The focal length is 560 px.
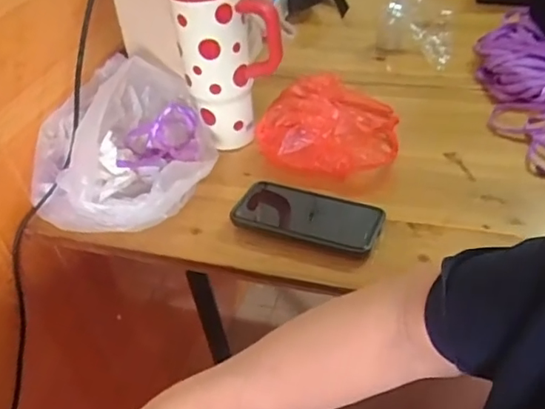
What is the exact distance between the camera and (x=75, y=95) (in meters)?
0.702

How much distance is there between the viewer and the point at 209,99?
2.281ft

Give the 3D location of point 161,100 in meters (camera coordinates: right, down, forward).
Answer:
(-0.153, -0.144, 0.779)

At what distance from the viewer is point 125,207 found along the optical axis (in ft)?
1.970

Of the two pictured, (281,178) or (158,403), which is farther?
(281,178)

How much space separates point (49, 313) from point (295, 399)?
1.988 feet

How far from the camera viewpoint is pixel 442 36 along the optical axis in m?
0.903

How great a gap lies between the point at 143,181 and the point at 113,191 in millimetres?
39

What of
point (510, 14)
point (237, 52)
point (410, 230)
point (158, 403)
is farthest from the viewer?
point (510, 14)

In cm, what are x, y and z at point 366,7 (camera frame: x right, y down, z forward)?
(18.1, -37.9, 105.7)

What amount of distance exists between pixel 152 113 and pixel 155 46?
97mm

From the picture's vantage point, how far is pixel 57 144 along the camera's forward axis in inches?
27.91

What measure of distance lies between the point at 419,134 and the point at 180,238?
0.338 m

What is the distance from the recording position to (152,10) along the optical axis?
2.440 ft

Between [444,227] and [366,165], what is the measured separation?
4.58 inches

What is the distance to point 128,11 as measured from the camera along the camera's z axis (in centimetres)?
75.8

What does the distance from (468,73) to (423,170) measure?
27.4cm

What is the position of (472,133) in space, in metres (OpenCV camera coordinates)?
(0.261, -0.093, 0.717)

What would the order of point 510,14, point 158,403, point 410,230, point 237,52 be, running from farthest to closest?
point 510,14, point 237,52, point 410,230, point 158,403

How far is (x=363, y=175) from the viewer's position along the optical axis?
67.4cm

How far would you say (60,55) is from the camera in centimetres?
73.6

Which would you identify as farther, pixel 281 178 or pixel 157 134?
pixel 157 134

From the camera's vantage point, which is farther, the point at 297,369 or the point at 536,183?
the point at 536,183
